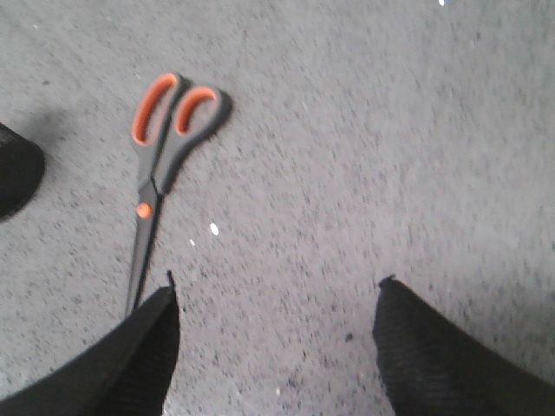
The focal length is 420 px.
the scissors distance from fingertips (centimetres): 24.6
